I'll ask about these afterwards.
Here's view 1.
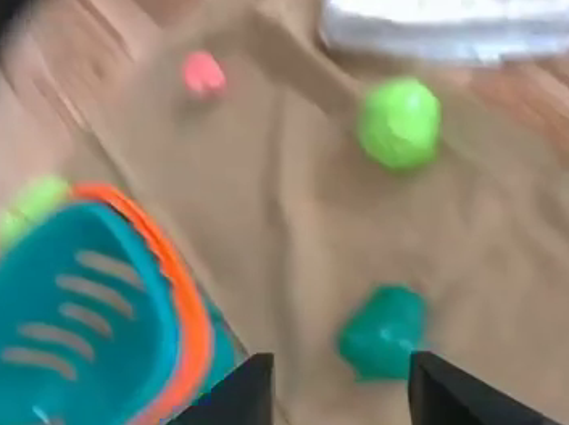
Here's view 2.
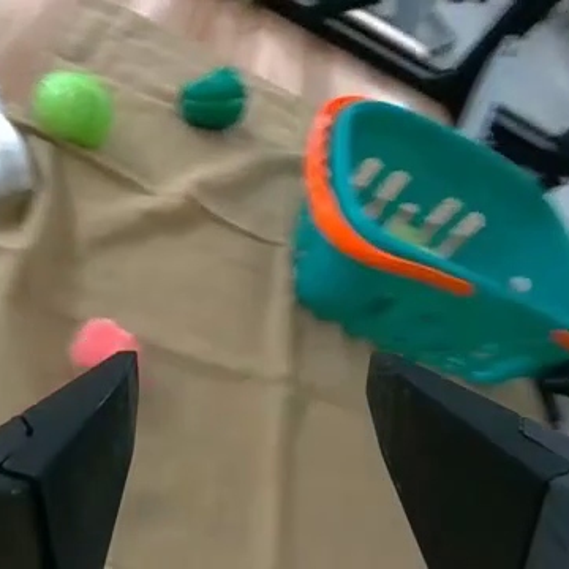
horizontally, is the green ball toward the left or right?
left
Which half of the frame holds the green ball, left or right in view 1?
right
